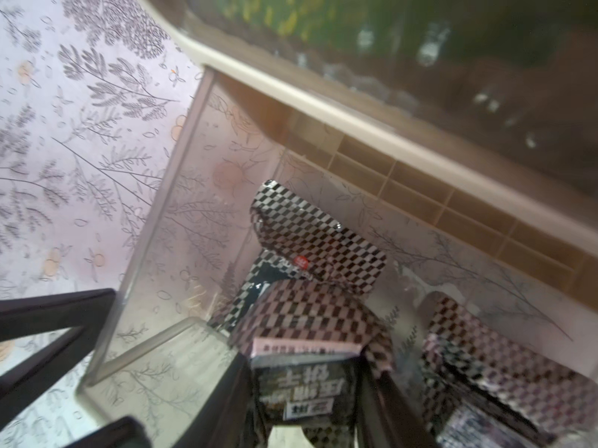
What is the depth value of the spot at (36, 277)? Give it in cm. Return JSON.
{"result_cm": 17.8}
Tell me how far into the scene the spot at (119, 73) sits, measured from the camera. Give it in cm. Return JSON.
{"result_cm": 16.4}
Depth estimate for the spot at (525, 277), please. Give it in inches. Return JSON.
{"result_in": 4.7}
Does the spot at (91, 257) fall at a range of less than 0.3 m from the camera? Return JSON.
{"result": true}
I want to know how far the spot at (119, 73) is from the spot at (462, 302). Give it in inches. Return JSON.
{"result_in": 9.4}
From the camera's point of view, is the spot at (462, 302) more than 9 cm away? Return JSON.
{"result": true}
